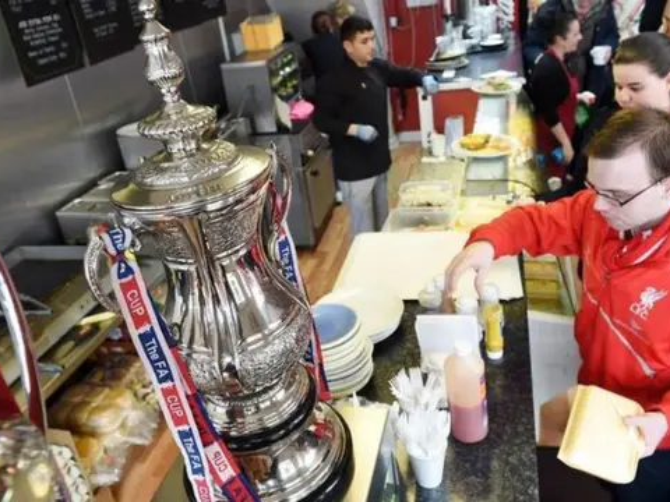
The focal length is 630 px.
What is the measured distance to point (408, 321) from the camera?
168cm

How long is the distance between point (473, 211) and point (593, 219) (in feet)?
2.27

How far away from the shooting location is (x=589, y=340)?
1.70m

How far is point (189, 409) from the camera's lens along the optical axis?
861 millimetres

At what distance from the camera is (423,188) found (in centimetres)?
244

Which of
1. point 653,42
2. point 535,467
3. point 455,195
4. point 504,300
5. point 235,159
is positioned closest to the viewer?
point 235,159

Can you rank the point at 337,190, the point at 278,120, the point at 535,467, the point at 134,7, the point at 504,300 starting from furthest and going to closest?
the point at 337,190 > the point at 278,120 > the point at 134,7 > the point at 504,300 > the point at 535,467

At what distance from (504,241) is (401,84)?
229 cm

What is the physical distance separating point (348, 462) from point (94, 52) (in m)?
2.93

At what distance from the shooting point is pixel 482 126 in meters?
3.38

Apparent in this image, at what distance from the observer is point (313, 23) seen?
18.0 feet

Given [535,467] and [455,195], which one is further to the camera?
[455,195]

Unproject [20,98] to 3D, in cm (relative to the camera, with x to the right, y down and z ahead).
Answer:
(-145, -70, 288)

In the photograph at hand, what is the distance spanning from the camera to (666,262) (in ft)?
4.68

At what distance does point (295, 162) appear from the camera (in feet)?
14.5

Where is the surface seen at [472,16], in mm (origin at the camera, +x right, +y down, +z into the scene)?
(1300, -2227, 6007)

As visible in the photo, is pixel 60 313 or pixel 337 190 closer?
pixel 60 313

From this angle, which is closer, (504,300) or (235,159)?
(235,159)

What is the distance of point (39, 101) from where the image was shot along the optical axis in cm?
300

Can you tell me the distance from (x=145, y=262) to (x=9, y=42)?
1.25 metres

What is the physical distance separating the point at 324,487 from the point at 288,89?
3.89 metres

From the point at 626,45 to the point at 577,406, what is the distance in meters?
1.45

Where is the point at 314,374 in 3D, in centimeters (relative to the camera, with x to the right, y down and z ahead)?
(-4, 22, 114)
